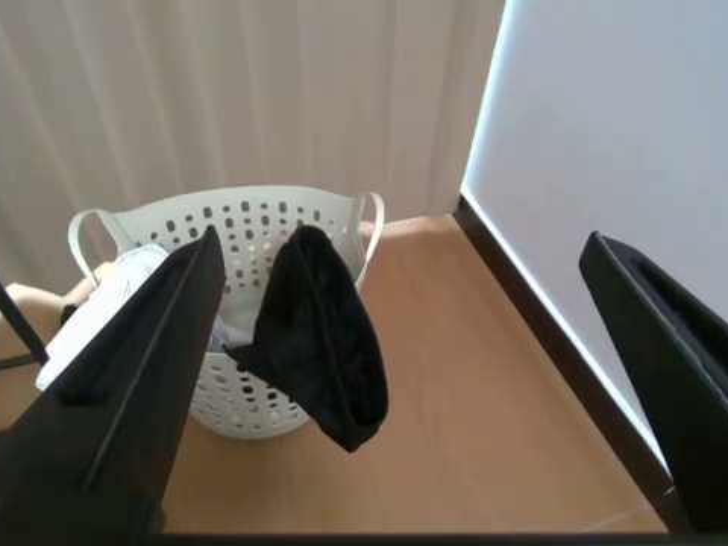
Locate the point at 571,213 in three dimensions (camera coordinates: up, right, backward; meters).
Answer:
(0.114, 0.394, -0.932)

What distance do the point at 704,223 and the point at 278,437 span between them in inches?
29.96

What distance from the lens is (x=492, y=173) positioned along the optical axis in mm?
1168

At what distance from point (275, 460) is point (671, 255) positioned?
72.9 centimetres

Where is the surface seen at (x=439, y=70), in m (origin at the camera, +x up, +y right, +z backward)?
(0.426, 0.159, -1.035)

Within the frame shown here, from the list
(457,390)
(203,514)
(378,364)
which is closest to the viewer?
(378,364)

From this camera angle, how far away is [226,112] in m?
0.97

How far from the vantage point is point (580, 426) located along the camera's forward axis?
927 millimetres

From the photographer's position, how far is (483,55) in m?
1.03

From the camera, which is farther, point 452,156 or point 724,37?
point 452,156

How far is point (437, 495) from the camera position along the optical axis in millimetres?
830

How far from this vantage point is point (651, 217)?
0.76 m

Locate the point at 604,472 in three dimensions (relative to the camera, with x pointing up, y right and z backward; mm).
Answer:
(-352, 425, -861)

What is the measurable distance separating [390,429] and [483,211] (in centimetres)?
61.0

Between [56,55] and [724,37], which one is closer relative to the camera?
[724,37]

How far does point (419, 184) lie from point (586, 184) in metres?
0.46

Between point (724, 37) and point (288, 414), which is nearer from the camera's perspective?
point (724, 37)

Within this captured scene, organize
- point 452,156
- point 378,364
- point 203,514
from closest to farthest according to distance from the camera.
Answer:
point 378,364, point 203,514, point 452,156

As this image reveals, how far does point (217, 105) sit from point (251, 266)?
318 millimetres

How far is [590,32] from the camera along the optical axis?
0.79m

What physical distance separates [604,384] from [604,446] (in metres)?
0.11

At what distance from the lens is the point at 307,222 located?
3.087 ft

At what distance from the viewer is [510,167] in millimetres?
1086
